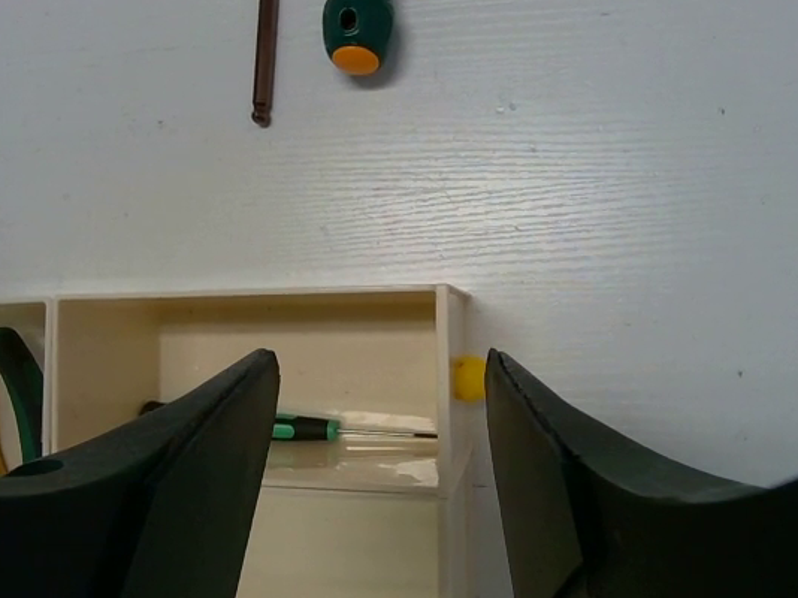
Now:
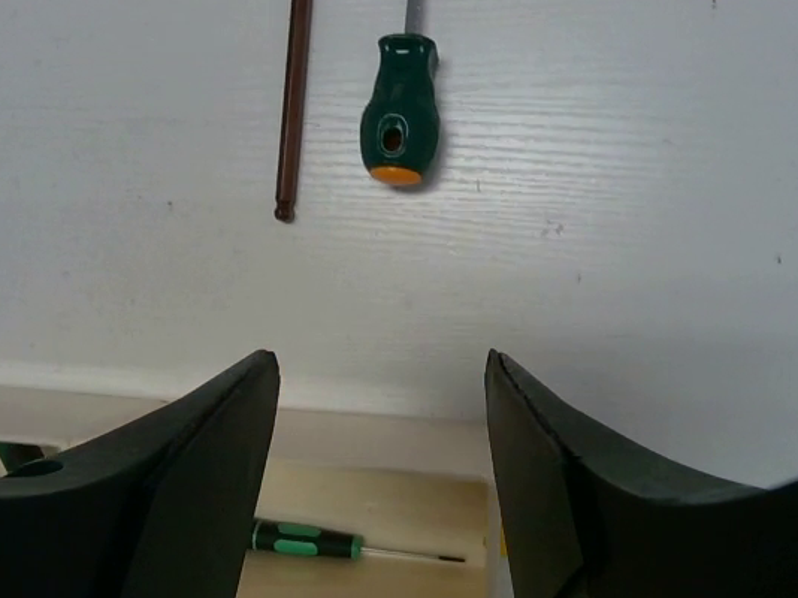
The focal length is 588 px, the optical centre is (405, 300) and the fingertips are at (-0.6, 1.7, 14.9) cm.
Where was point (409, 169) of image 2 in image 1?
[365, 48]
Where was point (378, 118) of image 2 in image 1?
[336, 4]
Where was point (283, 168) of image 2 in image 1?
[259, 72]
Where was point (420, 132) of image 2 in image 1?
[374, 13]
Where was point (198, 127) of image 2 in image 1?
[185, 52]
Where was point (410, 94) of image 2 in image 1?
out of view
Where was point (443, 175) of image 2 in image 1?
[402, 70]
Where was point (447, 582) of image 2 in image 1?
[421, 461]
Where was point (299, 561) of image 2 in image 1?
[277, 444]
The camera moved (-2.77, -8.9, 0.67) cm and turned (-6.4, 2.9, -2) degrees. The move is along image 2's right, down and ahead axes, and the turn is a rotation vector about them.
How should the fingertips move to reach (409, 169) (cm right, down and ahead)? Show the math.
In image 1: (365, 48)
Lens distortion: small
With the camera's turn undone = (365, 48) rotated by (6.4, -2.9, 2) degrees = (342, -37)
Shift in y = -37 - 169 = -206 px
Pixels from centre = -37 - 300 = -337 px
Depth = (focal length * move down - pixels from centre * move ahead) / shift = (588 * (-8.9) - (-337) * 0.67) / (-206) = (-5233.2 - (-225.79)) / (-206) = -5007.41 / (-206) = 24.3 cm
Right of the camera = (x - centre x) * depth / focal length = (409 - 405) * 24.3 / 588 = 0.2 cm
Down from the camera = (y - centre y) * depth / focal length = (169 - 300) * 24.3 / 588 = -5.4 cm
Offset = (right, down, depth) - fingertips = (0.2, -5.4, 24.3) - (-0.6, 1.7, 14.9) = (0.8, -7.1, 9.4) cm
Between the fingers? no
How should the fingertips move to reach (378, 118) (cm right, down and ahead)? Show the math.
In image 1: (336, 4)
Lens distortion: small
With the camera's turn undone = (336, 4) rotated by (6.4, -2.9, 2) degrees = (312, -89)
Shift in y = -89 - 118 = -207 px
Pixels from centre = -89 - 300 = -389 px
Depth = (focal length * move down - pixels from centre * move ahead) / shift = (588 * (-8.9) - (-389) * 0.67) / (-207) = (-5233.2 - (-260.63)) / (-207) = -4972.57 / (-207) = 24.0 cm
Right of the camera = (x - centre x) * depth / focal length = (378 - 405) * 24.0 / 588 = -1.1 cm
Down from the camera = (y - centre y) * depth / focal length = (118 - 300) * 24.0 / 588 = -7.4 cm
Offset = (right, down, depth) - fingertips = (-1.1, -7.4, 24.0) - (-0.6, 1.7, 14.9) = (-0.5, -9.1, 9.1) cm
Between the fingers? no
